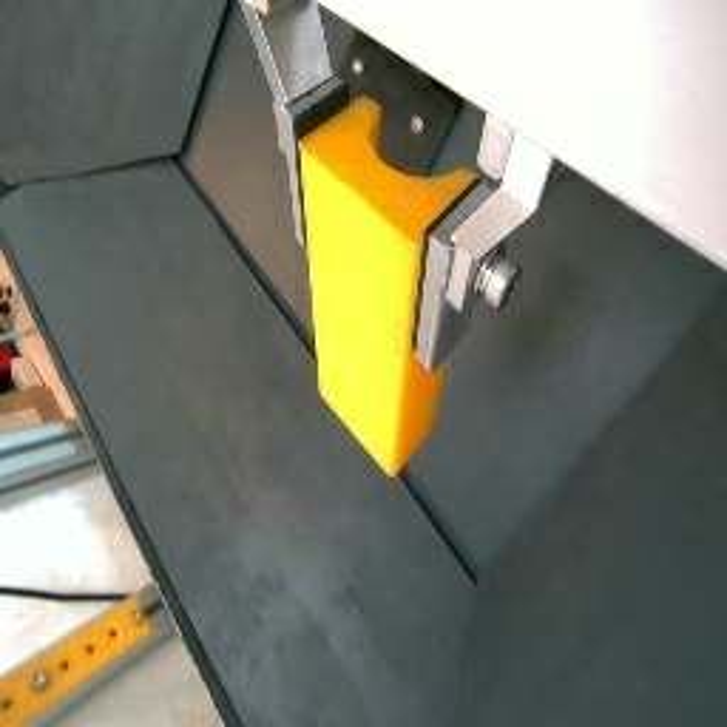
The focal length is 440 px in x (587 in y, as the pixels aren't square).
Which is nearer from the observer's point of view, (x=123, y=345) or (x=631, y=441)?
(x=631, y=441)

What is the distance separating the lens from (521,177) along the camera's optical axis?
9.5 cm

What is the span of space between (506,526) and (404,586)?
94mm

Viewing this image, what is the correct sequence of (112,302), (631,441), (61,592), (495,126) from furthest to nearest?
1. (112,302)
2. (61,592)
3. (631,441)
4. (495,126)

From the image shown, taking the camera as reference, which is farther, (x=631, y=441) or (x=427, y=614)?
(x=427, y=614)

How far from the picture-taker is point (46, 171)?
1.779ft

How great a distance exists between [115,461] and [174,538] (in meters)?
0.086

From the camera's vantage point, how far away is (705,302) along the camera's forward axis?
0.936 feet

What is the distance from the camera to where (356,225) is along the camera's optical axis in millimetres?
127

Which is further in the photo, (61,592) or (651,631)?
(61,592)

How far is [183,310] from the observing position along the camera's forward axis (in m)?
0.476

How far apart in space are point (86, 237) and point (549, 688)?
565 millimetres

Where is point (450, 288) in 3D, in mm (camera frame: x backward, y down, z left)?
(-110, -14, -24)

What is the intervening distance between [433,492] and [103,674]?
314 mm

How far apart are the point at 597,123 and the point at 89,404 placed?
0.484 m

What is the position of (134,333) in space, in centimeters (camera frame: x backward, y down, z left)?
(-46.8, -2.4, 23.4)

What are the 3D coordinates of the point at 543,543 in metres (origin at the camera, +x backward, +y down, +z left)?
(-0.328, 0.101, -0.140)

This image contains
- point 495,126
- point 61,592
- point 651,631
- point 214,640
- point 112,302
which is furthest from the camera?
point 112,302

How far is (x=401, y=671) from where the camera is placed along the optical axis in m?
0.356

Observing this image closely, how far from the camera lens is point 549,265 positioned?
0.334 meters

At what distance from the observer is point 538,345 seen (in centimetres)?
34.4

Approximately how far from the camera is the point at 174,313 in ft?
1.556

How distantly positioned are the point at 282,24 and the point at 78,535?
48.9 cm
